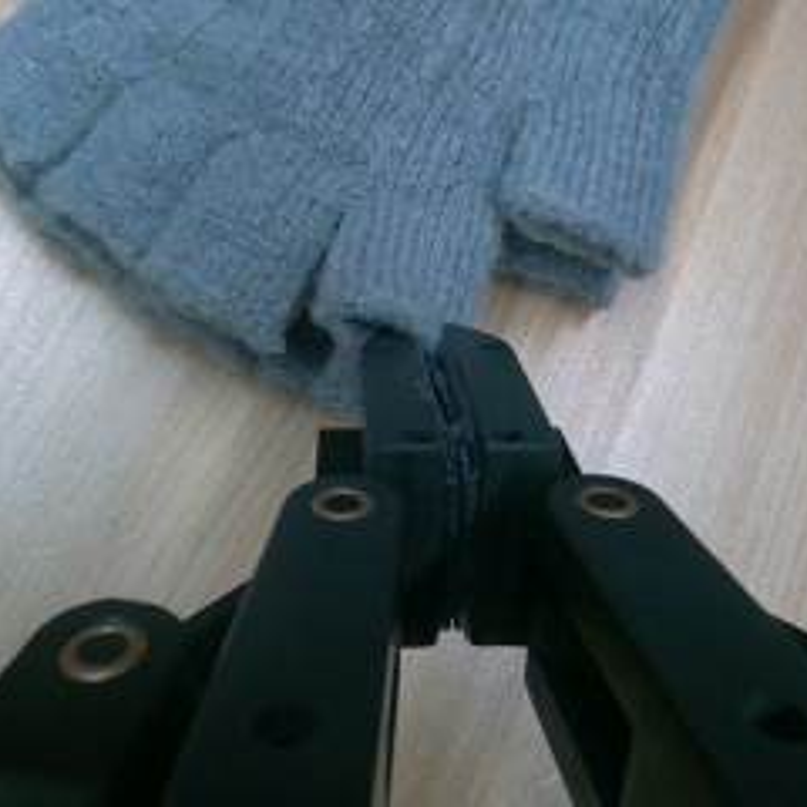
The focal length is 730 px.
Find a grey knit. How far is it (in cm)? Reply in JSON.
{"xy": [294, 159], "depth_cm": 12.5}
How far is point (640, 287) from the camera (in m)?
0.14
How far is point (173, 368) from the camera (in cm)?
12.4
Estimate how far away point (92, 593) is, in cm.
11.4
